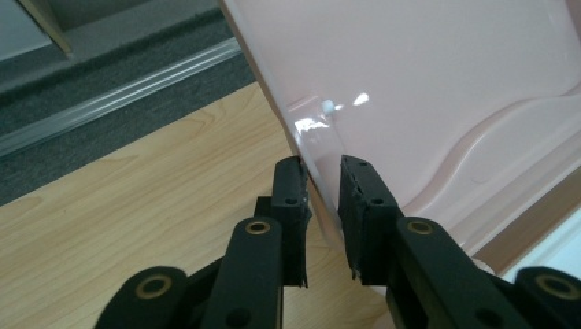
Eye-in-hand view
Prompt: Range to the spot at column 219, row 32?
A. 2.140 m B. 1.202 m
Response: B

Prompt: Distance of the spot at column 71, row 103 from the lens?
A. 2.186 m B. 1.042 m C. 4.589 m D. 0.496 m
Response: B

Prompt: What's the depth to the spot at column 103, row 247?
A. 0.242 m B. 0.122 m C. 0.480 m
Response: A

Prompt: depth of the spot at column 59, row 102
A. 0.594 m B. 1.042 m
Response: B

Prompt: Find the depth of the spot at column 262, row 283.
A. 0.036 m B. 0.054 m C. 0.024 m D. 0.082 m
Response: B

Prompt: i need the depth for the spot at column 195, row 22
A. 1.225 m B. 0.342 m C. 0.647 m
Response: A

